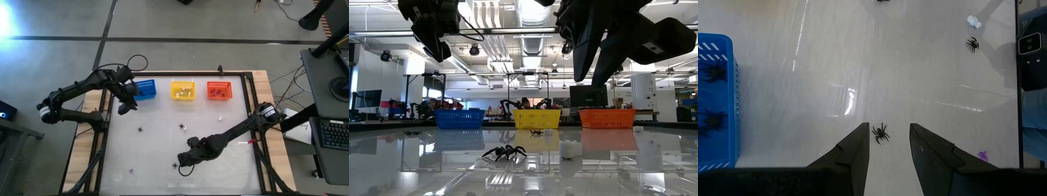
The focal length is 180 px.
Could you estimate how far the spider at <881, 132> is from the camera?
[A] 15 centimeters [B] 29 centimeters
B
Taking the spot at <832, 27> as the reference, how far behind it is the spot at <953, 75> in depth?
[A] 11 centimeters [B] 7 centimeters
B
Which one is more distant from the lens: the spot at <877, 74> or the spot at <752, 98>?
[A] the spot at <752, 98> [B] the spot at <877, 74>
B
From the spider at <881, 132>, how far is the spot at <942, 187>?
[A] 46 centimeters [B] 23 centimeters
B
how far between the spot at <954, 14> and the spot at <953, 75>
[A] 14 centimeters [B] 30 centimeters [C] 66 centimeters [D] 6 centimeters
A
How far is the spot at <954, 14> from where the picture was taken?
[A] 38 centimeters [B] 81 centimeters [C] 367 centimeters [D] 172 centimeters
A
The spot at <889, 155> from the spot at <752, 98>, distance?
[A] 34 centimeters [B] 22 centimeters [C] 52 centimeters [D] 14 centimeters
B
